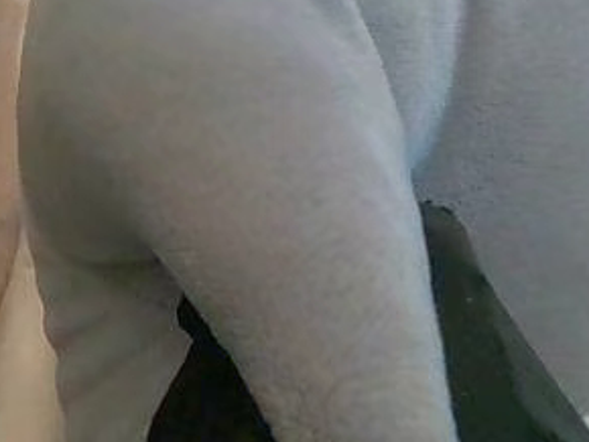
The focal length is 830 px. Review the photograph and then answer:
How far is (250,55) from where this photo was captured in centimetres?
7.7

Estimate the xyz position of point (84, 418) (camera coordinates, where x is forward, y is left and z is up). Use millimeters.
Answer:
(137, 34, -33)

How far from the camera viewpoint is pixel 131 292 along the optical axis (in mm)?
113

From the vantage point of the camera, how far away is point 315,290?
2.48 inches

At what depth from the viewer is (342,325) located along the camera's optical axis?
0.062m

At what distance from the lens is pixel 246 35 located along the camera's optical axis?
7.9 centimetres

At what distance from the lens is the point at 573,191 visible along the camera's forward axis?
103 millimetres

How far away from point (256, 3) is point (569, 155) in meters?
0.046

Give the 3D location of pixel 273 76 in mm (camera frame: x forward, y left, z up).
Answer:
(74, 2, 13)

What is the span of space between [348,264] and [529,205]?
4.7 centimetres

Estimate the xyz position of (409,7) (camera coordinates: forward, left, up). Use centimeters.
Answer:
(10.2, -1.4, 2.6)

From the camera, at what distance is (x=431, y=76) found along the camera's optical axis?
0.102 meters

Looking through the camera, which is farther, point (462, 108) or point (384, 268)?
point (462, 108)

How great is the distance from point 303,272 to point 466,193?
45 millimetres

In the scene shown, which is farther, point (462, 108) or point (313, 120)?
point (462, 108)

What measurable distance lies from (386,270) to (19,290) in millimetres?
364

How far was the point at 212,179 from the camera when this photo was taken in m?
0.070

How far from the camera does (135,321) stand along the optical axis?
4.60 inches

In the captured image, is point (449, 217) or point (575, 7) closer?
point (449, 217)
